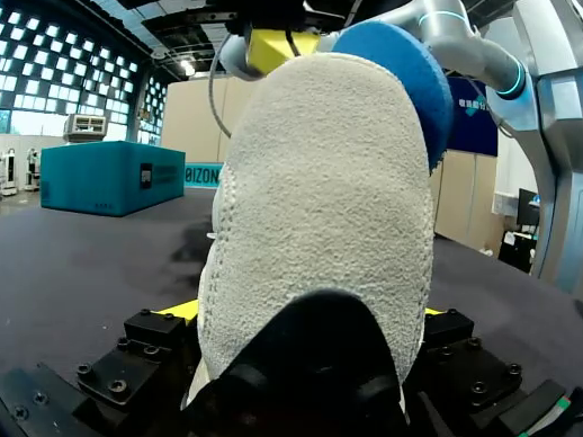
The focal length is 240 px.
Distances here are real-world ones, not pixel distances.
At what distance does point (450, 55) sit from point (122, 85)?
24.702 feet

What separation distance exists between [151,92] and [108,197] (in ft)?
23.872

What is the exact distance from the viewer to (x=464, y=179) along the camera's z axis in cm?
207.2

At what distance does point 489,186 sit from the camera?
2.051m

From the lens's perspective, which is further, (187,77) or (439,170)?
(187,77)

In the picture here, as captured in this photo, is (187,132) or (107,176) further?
(187,132)

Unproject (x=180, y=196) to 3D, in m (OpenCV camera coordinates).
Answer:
(-0.341, -0.065, 0.673)

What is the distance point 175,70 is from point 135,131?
2.165 metres

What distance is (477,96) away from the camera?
1.280 meters

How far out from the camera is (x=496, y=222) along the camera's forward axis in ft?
6.751

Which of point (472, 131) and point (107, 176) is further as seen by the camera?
point (472, 131)

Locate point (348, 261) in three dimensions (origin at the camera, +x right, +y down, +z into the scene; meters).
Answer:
(0.013, 0.010, 0.053)

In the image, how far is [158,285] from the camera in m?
0.171

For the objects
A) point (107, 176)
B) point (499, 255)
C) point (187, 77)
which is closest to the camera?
point (107, 176)

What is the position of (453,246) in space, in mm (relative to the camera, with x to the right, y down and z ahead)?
(292, 53, 358)

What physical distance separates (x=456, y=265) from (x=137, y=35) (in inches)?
279.37

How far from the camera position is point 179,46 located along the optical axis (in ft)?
15.383

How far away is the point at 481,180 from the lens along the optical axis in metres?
2.046

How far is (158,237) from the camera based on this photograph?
11.45 inches

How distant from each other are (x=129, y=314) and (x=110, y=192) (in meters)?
0.339

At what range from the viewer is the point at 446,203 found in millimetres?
2156

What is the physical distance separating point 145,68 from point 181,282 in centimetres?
784.3

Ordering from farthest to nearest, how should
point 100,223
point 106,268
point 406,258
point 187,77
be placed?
point 187,77 → point 100,223 → point 106,268 → point 406,258
